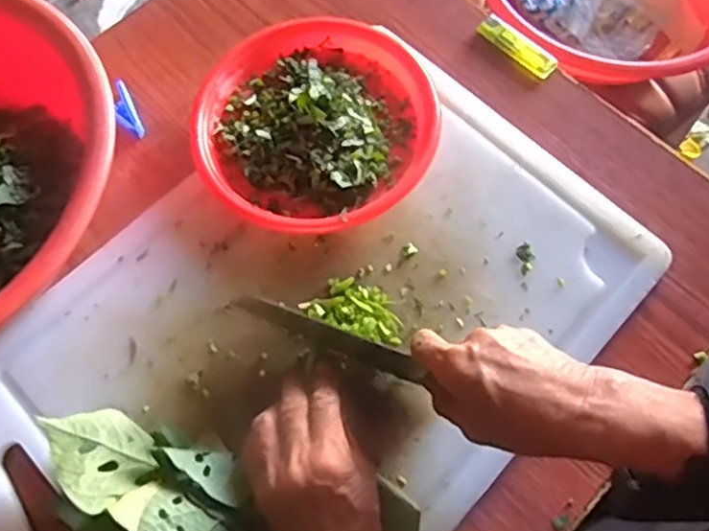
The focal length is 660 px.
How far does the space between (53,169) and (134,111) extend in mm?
95

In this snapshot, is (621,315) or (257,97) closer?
(621,315)

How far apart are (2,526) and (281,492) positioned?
8.13 inches

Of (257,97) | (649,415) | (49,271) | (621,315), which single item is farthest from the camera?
(257,97)

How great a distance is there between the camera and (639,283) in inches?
20.34

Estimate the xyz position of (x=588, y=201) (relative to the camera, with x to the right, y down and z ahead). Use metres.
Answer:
(0.199, -0.055, 0.542)

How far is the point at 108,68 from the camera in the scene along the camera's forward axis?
612 millimetres

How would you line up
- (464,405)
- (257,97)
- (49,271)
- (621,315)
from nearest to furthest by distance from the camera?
1. (464,405)
2. (49,271)
3. (621,315)
4. (257,97)

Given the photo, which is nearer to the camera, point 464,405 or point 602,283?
point 464,405

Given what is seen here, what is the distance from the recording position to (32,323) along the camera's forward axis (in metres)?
0.52

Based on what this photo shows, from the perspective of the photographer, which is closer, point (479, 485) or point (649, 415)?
point (649, 415)

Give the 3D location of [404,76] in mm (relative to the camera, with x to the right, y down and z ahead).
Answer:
(45, -171, 574)

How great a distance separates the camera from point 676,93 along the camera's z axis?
75.9cm

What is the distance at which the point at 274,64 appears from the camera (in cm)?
58.3

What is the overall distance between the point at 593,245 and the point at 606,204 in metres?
0.04

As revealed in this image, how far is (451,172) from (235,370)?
236 mm

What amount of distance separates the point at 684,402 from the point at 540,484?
0.507 ft

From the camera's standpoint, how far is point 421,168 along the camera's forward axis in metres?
0.52

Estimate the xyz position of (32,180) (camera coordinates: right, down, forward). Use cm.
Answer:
(-24.2, -6.6, 50.7)

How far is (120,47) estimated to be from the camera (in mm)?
622

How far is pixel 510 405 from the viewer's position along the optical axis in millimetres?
380

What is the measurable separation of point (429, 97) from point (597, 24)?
0.33m

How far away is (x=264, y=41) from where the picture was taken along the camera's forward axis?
58.0 centimetres
